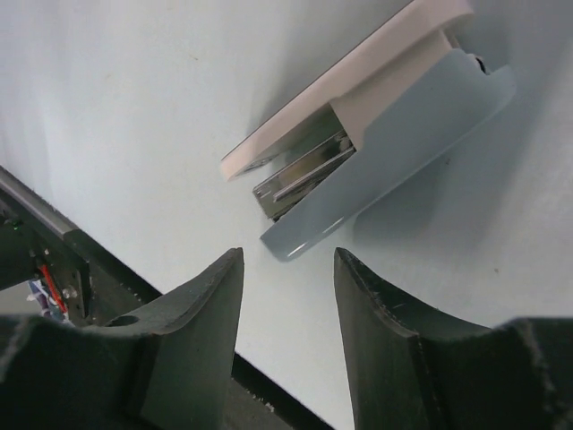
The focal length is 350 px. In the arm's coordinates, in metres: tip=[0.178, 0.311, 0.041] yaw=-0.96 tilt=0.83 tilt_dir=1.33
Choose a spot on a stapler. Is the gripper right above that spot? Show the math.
Stapler: at (392, 111)
Going straight down, the gripper lands at: (287, 257)
Offset right in the image: about 0.043 m
Offset up in the image: about 0.059 m
Image right, in the arm's axes = (cos(yaw), sin(yaw)) = (cos(-0.96), sin(-0.96)) = (0.574, -0.819)
Image up, in the arm's axes = (-sin(yaw), cos(yaw)) = (0.819, 0.574)
Move = offset right * image right + offset up * image up = 0.043 * (0.574, -0.819) + 0.059 * (0.819, 0.574) = (0.073, -0.001) m
Target = tip + move = (0.178, 0.311) + (0.073, -0.001) = (0.251, 0.310) m
Length of the move = sqrt(0.073^2 + (-0.001)^2) = 0.073 m
Lined up (within 0.02 m)? 0.073 >= 0.02, so no
